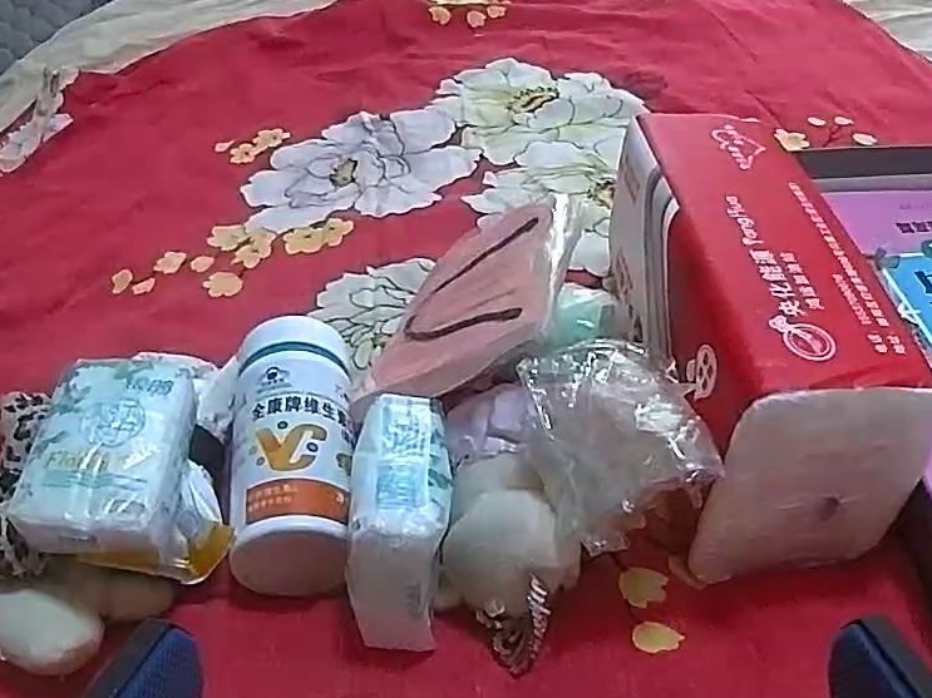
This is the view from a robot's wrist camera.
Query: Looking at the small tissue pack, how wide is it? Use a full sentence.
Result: In reality, the small tissue pack is 2.9 cm wide.
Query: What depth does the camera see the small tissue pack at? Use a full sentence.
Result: The small tissue pack lies at roughly 21.4 cm from the camera.
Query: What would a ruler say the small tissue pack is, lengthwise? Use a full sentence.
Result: The longest measurement of the small tissue pack is around 8.6 cm.
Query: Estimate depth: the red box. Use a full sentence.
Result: Measured from the camera, the red box is 23.3 cm away.
